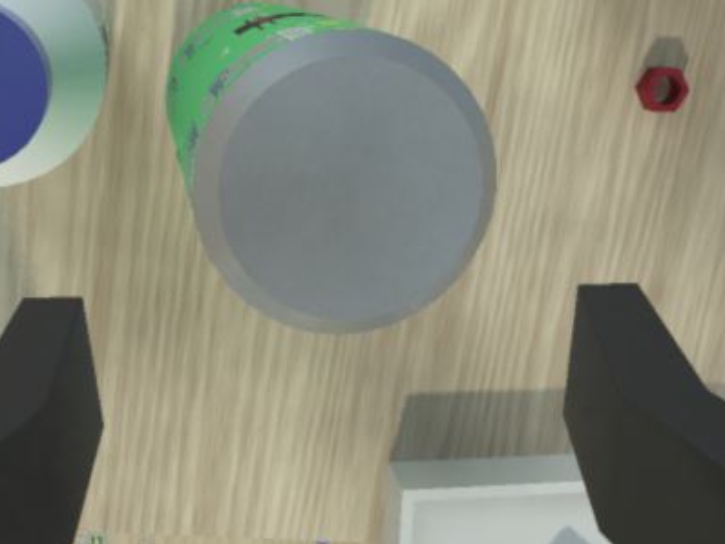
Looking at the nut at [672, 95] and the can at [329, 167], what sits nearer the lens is the can.
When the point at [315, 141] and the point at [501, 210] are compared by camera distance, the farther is the point at [501, 210].
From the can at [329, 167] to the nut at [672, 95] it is 18.4 centimetres.
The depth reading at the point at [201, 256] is 31.4 centimetres.
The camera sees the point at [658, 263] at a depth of 34.6 centimetres.
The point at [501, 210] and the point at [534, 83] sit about 4.0 centimetres from each other.
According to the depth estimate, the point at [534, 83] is 32.1 centimetres from the camera.
